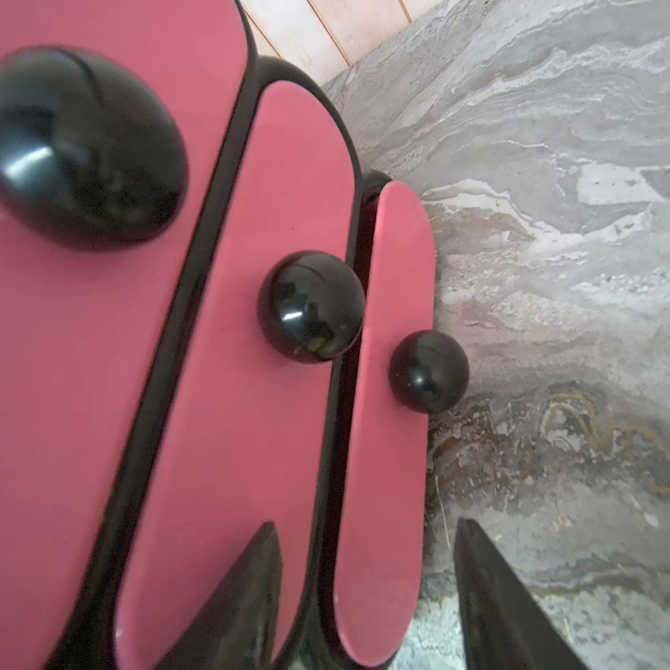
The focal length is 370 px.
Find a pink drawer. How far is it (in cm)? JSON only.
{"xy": [238, 466], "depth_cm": 9.3}
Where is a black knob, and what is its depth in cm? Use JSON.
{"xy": [74, 131], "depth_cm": 6.4}
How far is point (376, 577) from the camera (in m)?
0.120
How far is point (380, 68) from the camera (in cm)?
33.3
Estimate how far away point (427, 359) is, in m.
0.134
